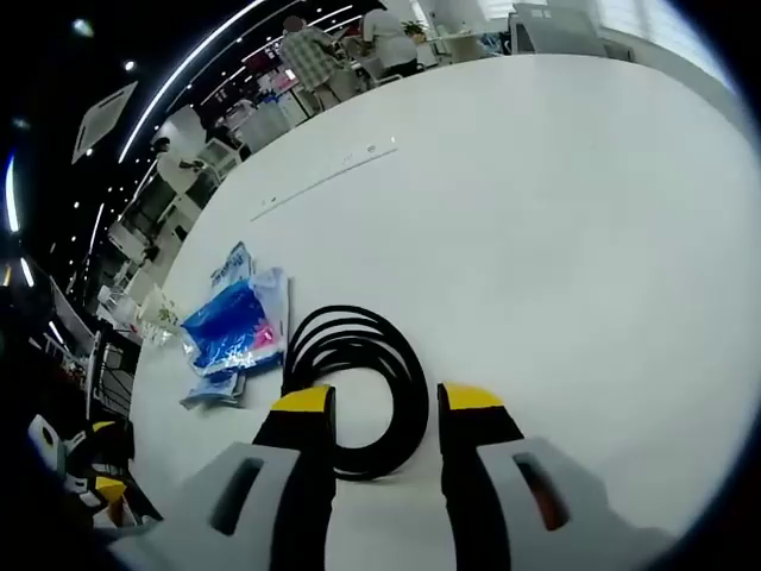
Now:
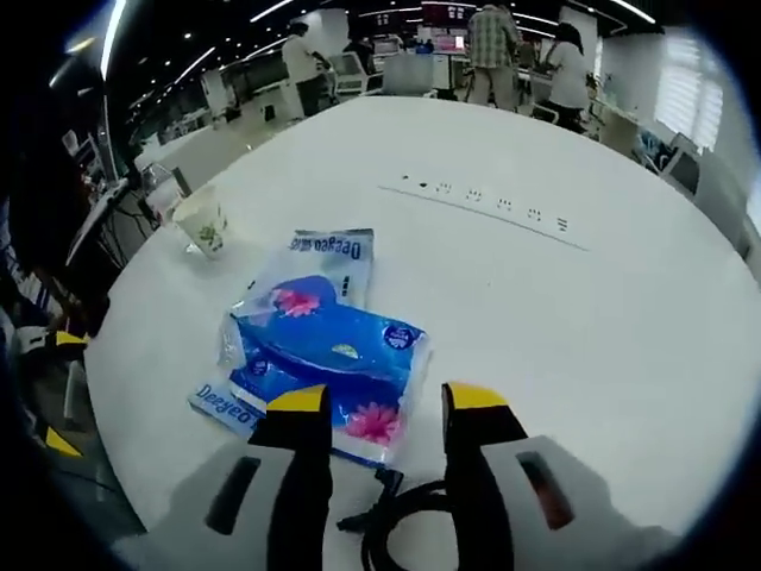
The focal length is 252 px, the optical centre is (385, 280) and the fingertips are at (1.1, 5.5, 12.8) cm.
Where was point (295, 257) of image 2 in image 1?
[214, 289]
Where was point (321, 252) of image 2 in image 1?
[226, 275]
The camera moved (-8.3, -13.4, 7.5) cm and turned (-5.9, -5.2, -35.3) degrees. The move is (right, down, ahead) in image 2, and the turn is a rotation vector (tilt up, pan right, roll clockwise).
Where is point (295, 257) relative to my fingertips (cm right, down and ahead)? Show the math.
Same point in image 1: (214, 289)
Lens distortion: too large to triangulate
Estimated depth ~ 25.1 cm
Right of the camera ~ -9.4 cm
Down from the camera ~ -2.4 cm
From the fingertips = (right, down, depth) - fingertips = (-9.4, -2.4, 25.1) - (1.1, 5.5, 12.8) = (-10.5, -7.9, 12.3) cm
Between the fingers? no
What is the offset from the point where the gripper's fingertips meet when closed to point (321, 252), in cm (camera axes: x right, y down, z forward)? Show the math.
Same point in image 1: (226, 275)
Lens distortion: too large to triangulate
Estimated depth ~ 24.7 cm
Right of the camera = (x - centre x) * depth / focal length = (321 - 385) * 24.7 / 252 = -6.3 cm
Down from the camera = (y - centre y) * depth / focal length = (252 - 280) * 24.7 / 252 = -2.7 cm
From the fingertips = (right, down, depth) - fingertips = (-6.3, -2.7, 24.7) - (1.1, 5.5, 12.8) = (-7.4, -8.2, 11.9) cm
Between the fingers? no
